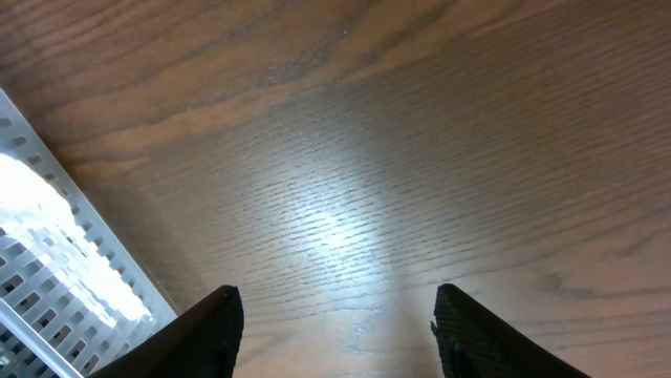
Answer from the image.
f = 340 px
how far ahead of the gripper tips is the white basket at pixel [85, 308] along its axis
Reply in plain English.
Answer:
Counting only the direction the gripper points, the white basket at pixel [85, 308] is ahead of the jaw tips by 9.5 centimetres.
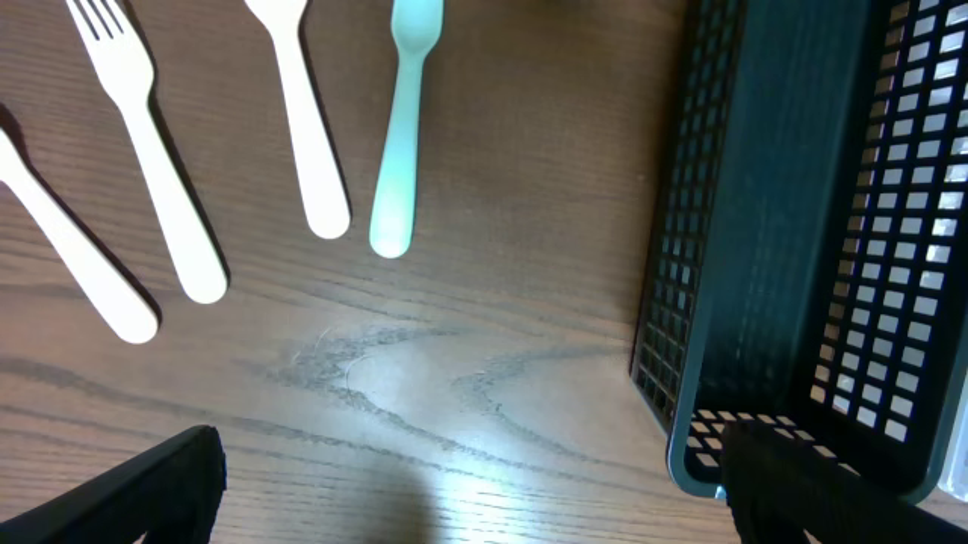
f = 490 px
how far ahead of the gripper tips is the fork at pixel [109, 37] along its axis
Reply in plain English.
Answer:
Counting only the direction the gripper points, the fork at pixel [109, 37] is ahead of the jaw tips by 19.5 centimetres.
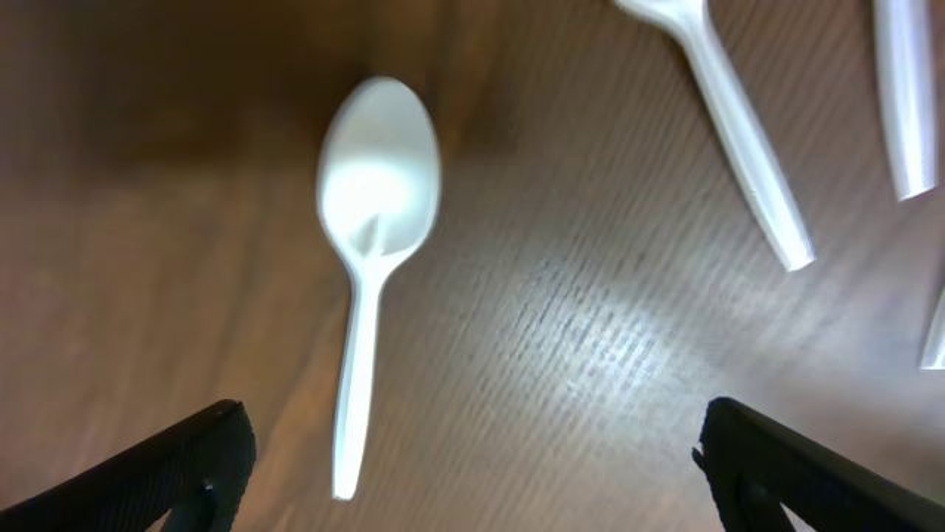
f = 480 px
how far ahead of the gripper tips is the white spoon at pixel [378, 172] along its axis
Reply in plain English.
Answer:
Counting only the direction the gripper points, the white spoon at pixel [378, 172] is ahead of the jaw tips by 8.1 centimetres.
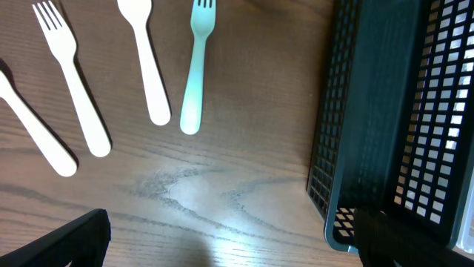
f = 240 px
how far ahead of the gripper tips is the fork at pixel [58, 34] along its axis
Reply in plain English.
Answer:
Counting only the direction the gripper points, the fork at pixel [58, 34] is ahead of the jaw tips by 19.4 centimetres.
